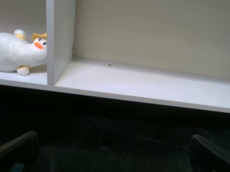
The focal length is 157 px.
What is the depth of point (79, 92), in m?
0.305
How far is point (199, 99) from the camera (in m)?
0.346
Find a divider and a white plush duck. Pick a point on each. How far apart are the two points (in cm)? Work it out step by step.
Divider: at (59, 43), depth ≈ 29.7 cm
White plush duck: at (16, 50), depth ≈ 29.0 cm
Gap in the image plane ≈ 8.0 cm
Depth gap = 29.7 − 29.0 = 0.7 cm
Distance = √(gap in the image plane² + depth gap²) = √(8.0² + 0.7²) = 8.0 cm
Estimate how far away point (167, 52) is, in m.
0.474
